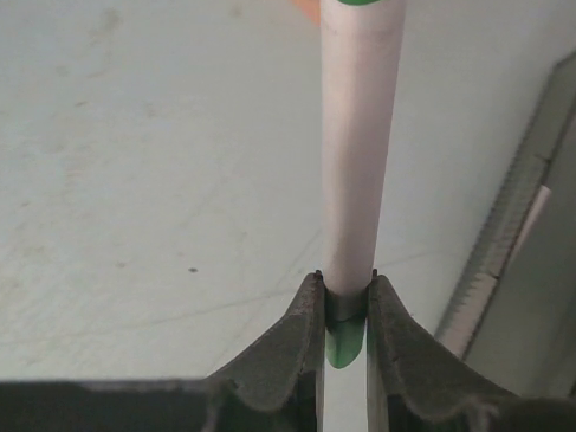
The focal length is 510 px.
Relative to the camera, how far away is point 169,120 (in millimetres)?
305

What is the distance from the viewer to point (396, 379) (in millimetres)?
75

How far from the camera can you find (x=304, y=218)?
0.994 feet

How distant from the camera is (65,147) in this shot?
302 mm

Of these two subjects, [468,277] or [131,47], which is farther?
[131,47]

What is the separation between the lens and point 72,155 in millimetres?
302

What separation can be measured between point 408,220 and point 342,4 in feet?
0.798

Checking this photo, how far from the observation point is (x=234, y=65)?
1.012 feet

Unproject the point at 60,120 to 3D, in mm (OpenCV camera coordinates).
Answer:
(-125, -53, 303)

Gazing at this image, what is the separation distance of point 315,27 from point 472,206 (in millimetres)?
146

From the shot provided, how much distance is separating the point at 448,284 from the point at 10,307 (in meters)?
0.248

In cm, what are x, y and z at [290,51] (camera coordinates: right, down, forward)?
(0.2, -9.9, 31.0)

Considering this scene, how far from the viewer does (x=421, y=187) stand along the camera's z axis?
0.306 meters

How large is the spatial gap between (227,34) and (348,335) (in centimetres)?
22.7

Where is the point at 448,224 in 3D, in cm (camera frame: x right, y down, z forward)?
(9.9, 0.5, 30.5)

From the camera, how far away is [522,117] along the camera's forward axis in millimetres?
311

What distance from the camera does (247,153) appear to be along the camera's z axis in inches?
12.01

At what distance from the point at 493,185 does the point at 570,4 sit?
0.135 metres

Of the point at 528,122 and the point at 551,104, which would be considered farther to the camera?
the point at 528,122

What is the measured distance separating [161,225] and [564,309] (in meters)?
0.250
